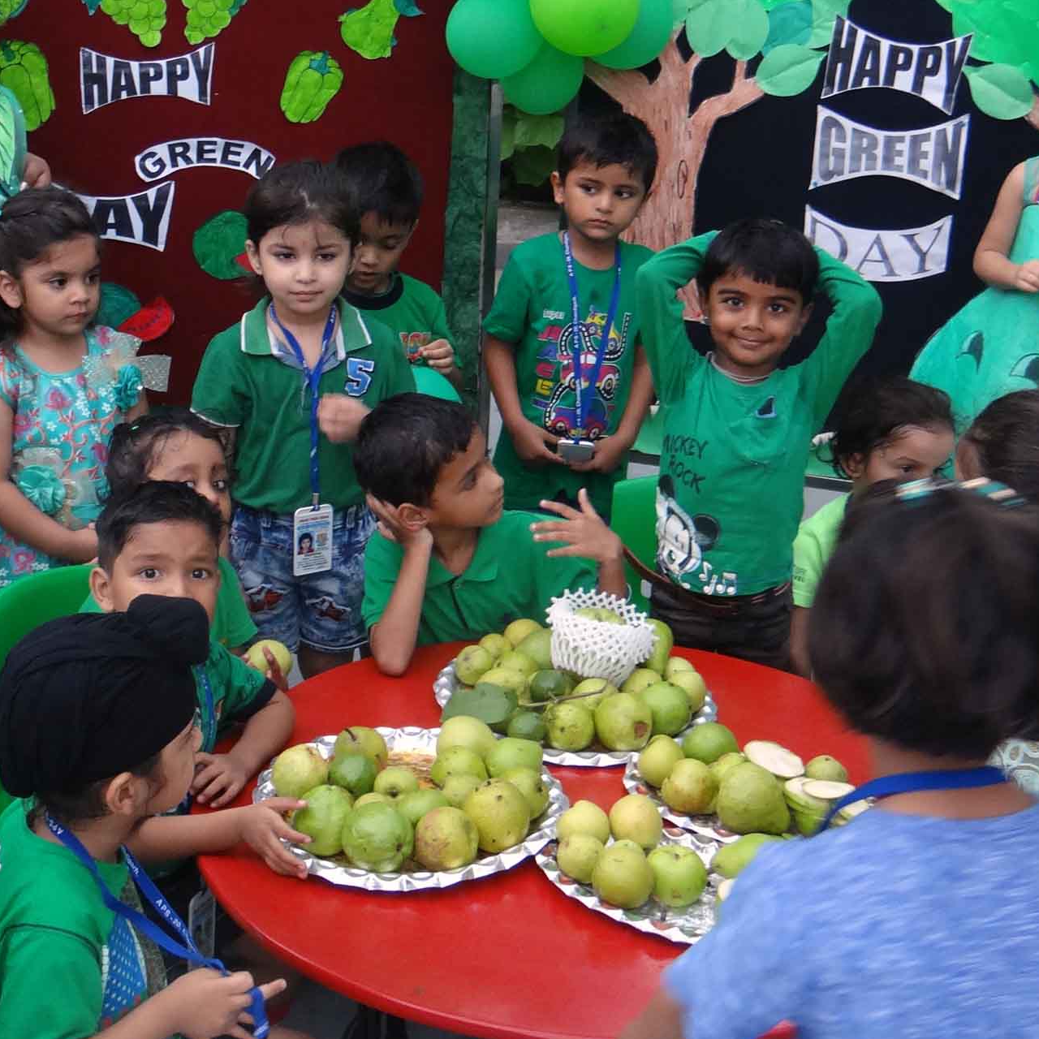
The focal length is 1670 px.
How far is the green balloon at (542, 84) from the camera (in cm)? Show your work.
Opposite edges: (517, 108), (579, 56)
Physical span: about 21.7 cm
Span in the image = sqrt((579 - 517)^2 + (108 - 56)^2) = 81 px
Distance = focal length * physical span / span in the image = 1670 * 21.7 / 81 = 447.4 cm
